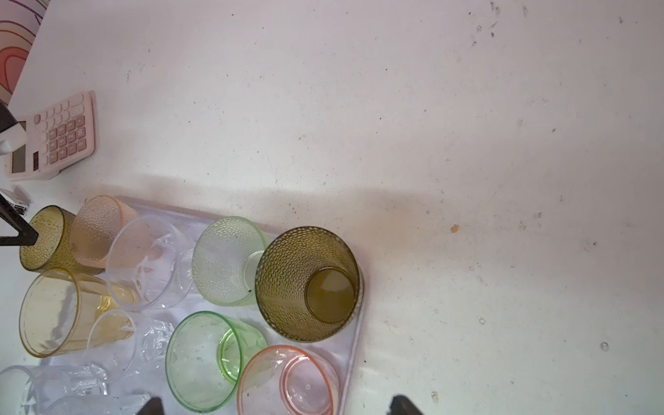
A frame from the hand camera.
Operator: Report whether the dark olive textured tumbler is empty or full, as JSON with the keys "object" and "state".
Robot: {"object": "dark olive textured tumbler", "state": "empty"}
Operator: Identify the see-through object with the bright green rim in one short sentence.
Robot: It is a green transparent drinking cup.
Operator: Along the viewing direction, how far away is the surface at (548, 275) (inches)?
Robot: 11.6
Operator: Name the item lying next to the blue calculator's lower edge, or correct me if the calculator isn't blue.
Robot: The calculator is pink, not blue.
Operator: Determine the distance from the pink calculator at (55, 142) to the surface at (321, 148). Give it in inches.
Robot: 16.8
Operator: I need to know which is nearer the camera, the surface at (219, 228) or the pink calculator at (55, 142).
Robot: surface at (219, 228)
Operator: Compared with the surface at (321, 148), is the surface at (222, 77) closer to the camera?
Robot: No
